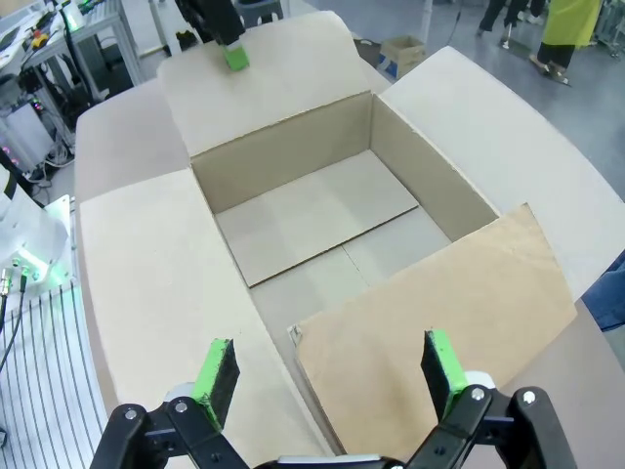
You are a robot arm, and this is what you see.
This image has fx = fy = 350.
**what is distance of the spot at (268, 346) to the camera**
0.266 metres, roughly.

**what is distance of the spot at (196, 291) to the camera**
0.285 metres, roughly.

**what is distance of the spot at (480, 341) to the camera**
0.240 metres, roughly.

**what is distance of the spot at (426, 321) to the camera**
0.240 metres, roughly.

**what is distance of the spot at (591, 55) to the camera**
2.466 metres, roughly.

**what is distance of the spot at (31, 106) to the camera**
1.463 metres, roughly.

